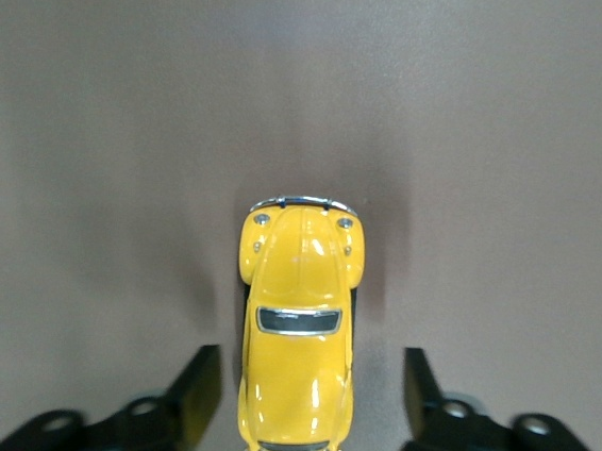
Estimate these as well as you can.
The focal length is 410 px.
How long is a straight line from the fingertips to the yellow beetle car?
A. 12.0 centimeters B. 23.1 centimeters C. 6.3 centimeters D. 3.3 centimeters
D

